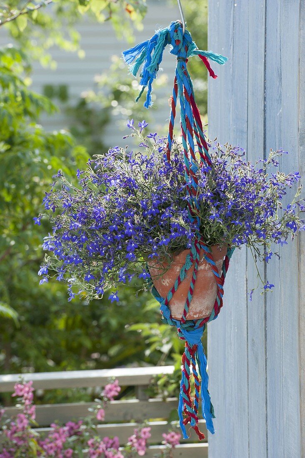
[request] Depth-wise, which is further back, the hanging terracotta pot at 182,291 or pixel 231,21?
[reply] Pixel 231,21.
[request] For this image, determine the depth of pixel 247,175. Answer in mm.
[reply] About 1546 mm.
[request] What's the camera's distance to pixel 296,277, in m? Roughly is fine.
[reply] About 1.59 m.
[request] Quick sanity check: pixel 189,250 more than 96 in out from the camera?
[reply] No.
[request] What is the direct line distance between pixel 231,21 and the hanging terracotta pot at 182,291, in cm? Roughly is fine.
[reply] About 77 cm.
